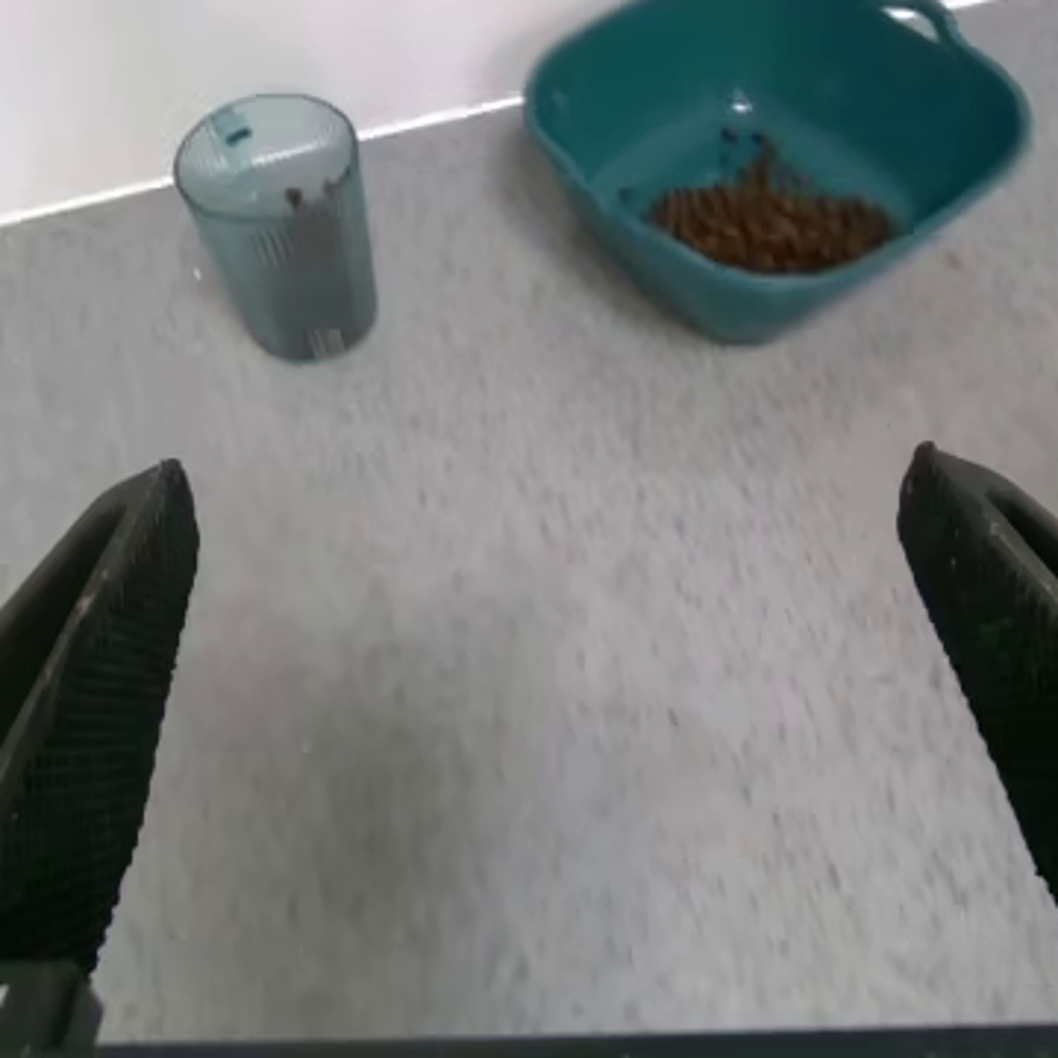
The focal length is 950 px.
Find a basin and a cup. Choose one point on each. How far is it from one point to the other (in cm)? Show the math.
Basin: pixel (962, 119), depth ≈ 47.4 cm
Cup: pixel (274, 224), depth ≈ 40.8 cm
Difference in the image plane ≈ 34.0 cm
Depth difference = 47.4 − 40.8 = 6.6 cm
Distance = √(difference in the image plane² + depth difference²) = √(34.0² + 6.6²) = 34.6 cm
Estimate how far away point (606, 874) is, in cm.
37.1
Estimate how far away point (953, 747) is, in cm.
38.6
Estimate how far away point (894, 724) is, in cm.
39.3
